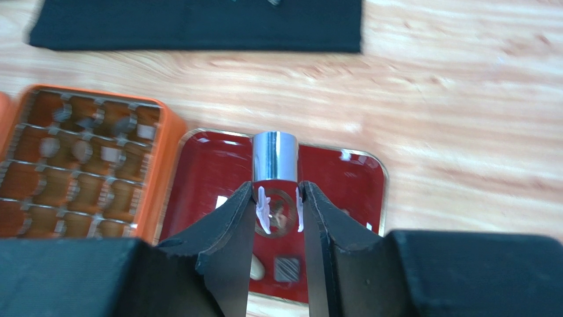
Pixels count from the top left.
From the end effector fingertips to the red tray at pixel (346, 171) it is nineteen centimetres.
